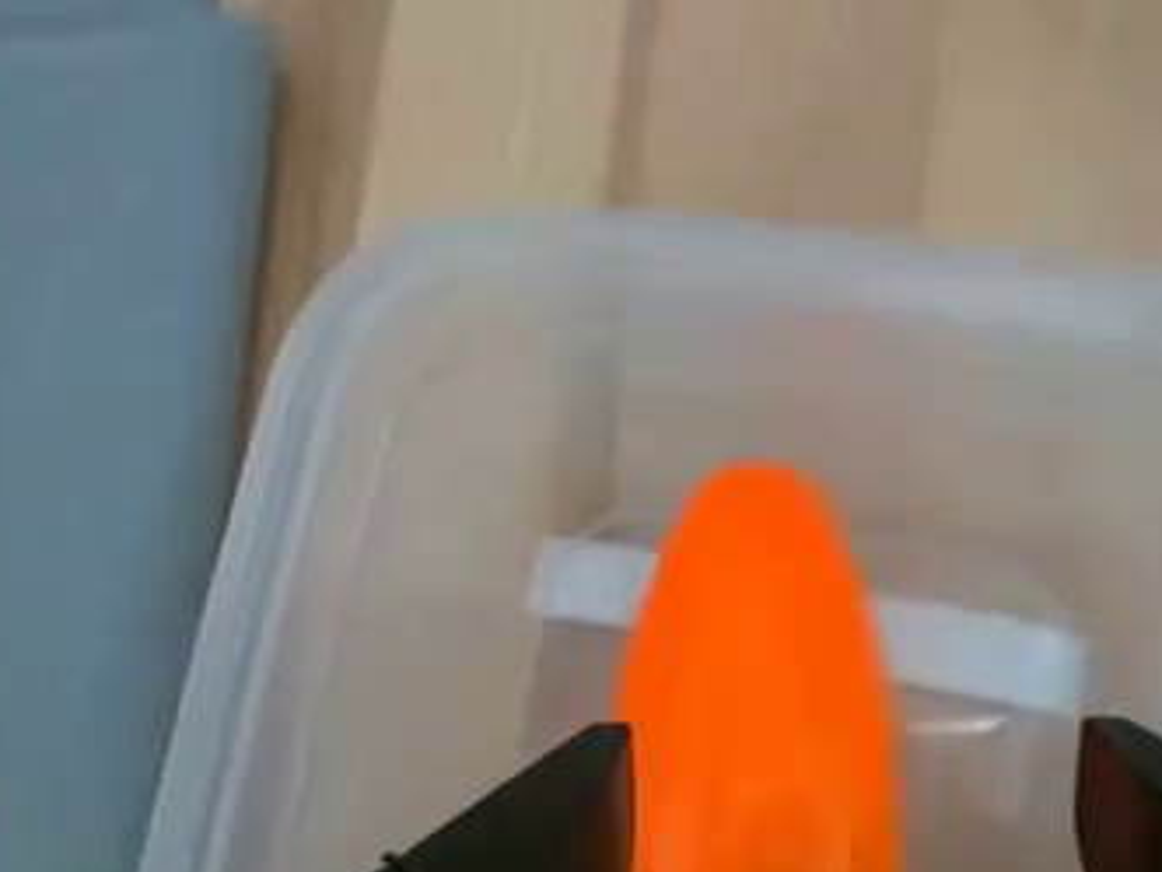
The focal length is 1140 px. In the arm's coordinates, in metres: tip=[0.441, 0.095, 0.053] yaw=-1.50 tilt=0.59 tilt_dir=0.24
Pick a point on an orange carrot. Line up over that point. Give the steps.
Orange carrot: pixel (757, 779)
Spot straight below the gripper: (855, 767)
Offset right in the picture ≈ -0.010 m
Offset up in the picture ≈ -0.001 m
Picture right, in the arm's axes = (cos(yaw), sin(yaw)) = (cos(-1.50), sin(-1.50)) = (0.071, -0.997)
Picture up, in the arm's axes = (-sin(yaw), cos(yaw)) = (0.997, 0.071)
Move = offset right * picture right + offset up * picture up = -0.010 * (0.071, -0.997) + (-0.001) * (0.997, 0.071) = (-0.002, 0.010) m
New position = tip + move = (0.441, 0.095) + (-0.002, 0.010) = (0.439, 0.105) m
Distance to move = sqrt((-0.002)^2 + 0.010^2) = 0.010 m
Lined up to begin with (within 0.02 m)? 0.010 < 0.02, so yes
